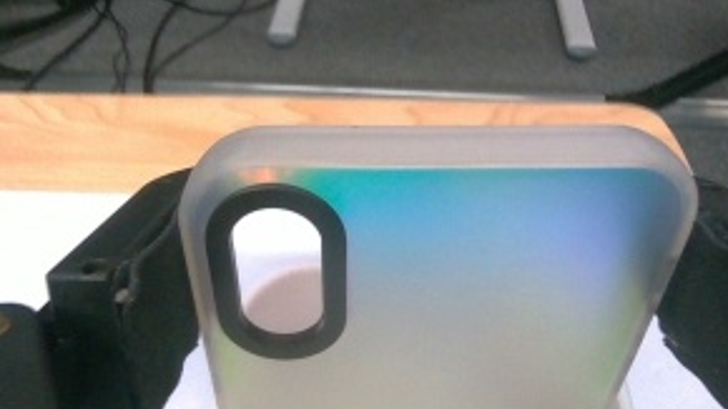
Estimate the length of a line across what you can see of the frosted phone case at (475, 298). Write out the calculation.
True span ≈ 6.5 cm
Opposite edges: (194, 298), (661, 298)
Span in the image = 661 - 194 = 467 px
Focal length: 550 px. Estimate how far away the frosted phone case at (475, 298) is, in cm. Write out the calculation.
Distance from the camera = focal length * true span / span in the image = 550 * 6.5 / 467 = 7.7 cm
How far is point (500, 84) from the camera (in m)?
1.307
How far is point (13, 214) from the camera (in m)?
0.276
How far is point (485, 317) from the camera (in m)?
0.076
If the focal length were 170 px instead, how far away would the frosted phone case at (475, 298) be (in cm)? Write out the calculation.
Distance from the camera = focal length * true span / span in the image = 170 * 6.5 / 467 = 2.4 cm
